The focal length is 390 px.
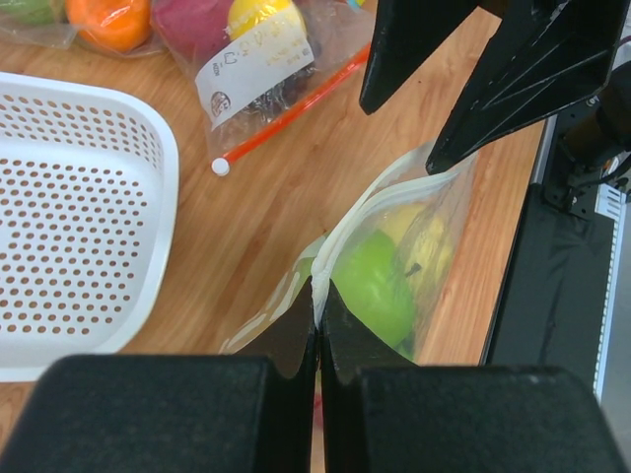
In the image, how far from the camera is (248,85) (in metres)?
0.360

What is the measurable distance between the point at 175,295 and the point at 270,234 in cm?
11.2

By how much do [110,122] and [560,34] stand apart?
0.356 m

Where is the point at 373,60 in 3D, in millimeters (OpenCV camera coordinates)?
(25, -88, 189)

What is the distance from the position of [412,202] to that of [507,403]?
14.0 cm

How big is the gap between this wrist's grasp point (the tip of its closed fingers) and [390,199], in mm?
46

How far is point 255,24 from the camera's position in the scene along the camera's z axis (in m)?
0.351

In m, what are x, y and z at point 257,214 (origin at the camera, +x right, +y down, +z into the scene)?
(-0.068, -0.027, 0.411)

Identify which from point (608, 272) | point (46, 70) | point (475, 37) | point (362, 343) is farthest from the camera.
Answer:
point (475, 37)

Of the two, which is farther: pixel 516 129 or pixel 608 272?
pixel 608 272

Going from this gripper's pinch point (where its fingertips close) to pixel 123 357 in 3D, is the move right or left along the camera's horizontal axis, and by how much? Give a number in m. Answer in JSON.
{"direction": "left", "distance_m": 0.016}

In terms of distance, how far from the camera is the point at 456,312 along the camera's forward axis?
41.6 centimetres

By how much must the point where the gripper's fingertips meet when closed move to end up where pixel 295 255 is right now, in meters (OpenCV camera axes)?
(-0.027, -0.003, 0.255)

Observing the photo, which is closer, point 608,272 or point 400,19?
point 400,19

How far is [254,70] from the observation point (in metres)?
0.358

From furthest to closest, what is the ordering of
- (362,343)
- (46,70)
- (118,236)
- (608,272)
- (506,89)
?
1. (608,272)
2. (46,70)
3. (118,236)
4. (506,89)
5. (362,343)

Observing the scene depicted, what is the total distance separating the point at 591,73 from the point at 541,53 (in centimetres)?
2.7

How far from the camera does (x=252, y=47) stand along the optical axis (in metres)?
0.353

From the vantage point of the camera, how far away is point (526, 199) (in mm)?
484

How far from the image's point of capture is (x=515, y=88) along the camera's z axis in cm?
15.3

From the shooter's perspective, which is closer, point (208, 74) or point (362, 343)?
point (362, 343)

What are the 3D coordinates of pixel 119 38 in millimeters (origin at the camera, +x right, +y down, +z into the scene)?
(-217, -216, 408)

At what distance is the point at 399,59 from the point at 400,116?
30.3 cm

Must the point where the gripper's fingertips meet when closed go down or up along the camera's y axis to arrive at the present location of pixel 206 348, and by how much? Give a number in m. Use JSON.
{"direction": "down", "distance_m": 0.082}

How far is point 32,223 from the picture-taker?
1.189ft

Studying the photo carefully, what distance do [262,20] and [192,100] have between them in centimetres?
13.6

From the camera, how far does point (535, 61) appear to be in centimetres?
14.9
